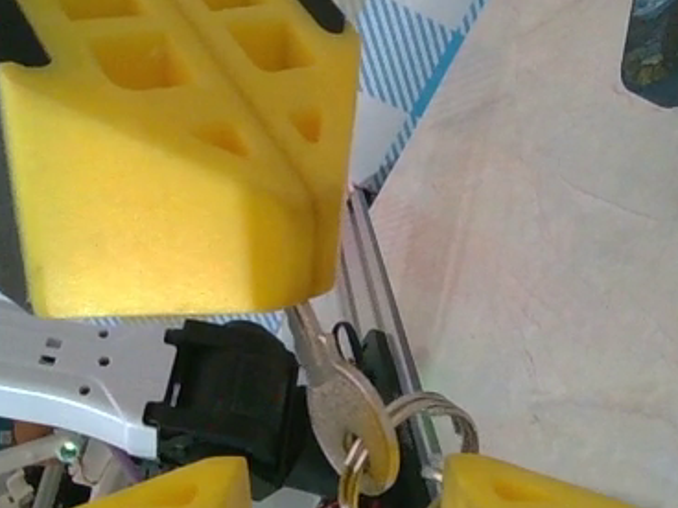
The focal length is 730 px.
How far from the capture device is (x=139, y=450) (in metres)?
0.396

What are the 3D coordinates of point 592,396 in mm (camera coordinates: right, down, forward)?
(111, 62, 319)

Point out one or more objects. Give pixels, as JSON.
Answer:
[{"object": "key", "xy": [338, 411]}]

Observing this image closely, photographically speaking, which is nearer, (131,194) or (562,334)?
(131,194)

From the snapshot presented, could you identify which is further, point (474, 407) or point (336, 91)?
point (474, 407)

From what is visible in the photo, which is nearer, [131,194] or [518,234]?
[131,194]

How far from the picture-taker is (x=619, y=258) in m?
0.332

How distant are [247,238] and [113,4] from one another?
3.8cm

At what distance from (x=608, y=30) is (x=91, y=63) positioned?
38.3 cm

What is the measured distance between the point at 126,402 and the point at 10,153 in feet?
1.094

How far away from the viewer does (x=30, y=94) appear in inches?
3.01

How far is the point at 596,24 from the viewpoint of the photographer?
16.35 inches

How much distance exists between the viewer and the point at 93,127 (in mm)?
77

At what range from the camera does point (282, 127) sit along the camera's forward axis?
0.277 ft

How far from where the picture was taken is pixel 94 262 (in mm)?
86

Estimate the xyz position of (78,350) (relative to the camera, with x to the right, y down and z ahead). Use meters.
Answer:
(-0.146, 0.054, 0.406)

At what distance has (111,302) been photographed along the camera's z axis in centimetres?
8.9
